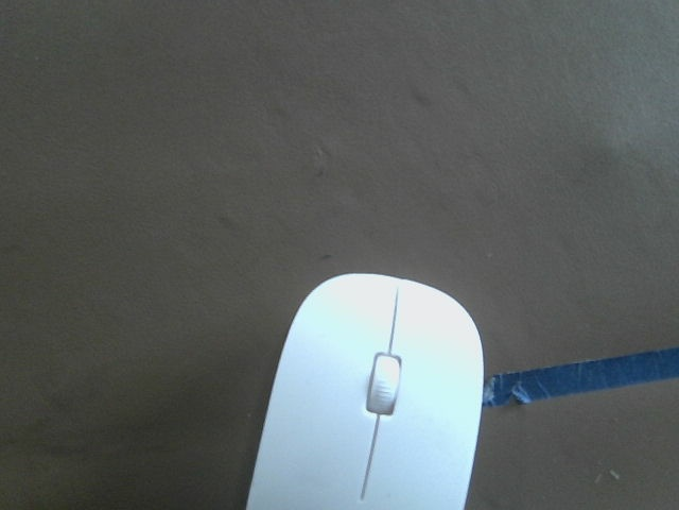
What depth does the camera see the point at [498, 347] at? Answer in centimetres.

15.2 centimetres

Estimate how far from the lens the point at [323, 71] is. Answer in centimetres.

14.4 centimetres

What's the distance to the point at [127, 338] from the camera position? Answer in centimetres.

14.7 centimetres

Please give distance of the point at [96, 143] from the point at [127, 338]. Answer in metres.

0.058 metres

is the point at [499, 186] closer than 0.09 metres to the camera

No

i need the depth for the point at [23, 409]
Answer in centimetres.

14.8 centimetres

